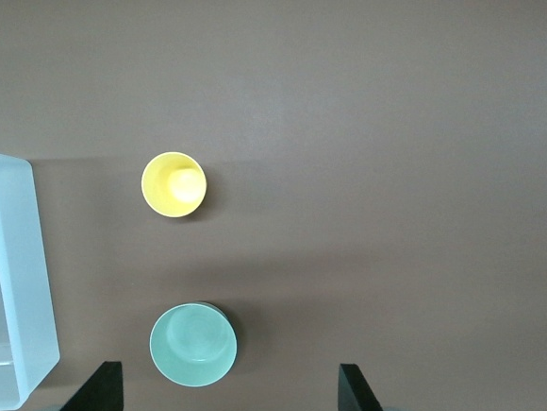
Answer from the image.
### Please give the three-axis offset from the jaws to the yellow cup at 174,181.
Left 4.1 inches; up 3.9 inches; forward 14.0 inches

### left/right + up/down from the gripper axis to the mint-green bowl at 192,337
Left 3.4 inches; down 5.2 inches

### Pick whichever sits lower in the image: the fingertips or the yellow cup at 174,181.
The fingertips

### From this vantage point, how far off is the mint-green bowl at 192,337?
Approx. 21.7 inches

